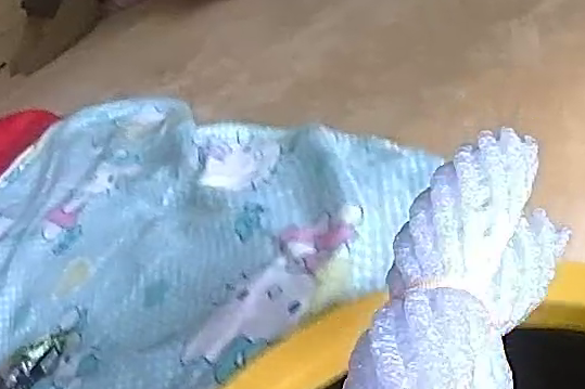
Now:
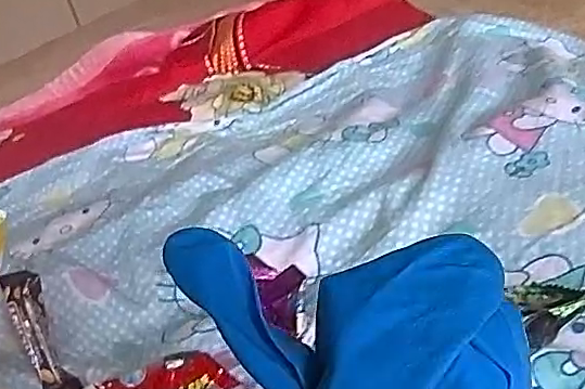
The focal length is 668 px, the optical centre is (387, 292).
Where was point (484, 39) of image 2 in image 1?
[83, 132]
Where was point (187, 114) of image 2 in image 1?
out of view
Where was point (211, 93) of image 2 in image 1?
out of view
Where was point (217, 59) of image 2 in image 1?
out of view
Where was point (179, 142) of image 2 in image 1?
out of view
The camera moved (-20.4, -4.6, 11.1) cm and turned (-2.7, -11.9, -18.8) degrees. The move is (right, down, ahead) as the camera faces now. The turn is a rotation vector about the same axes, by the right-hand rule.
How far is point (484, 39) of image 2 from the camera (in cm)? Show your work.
Match in image 1: (83, 132)
Lens distortion: too large to triangulate
Estimated depth ~ 57.4 cm
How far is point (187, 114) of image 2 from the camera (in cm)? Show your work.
Match in image 1: out of view, so can't triangulate
Estimated depth ~ 59.7 cm
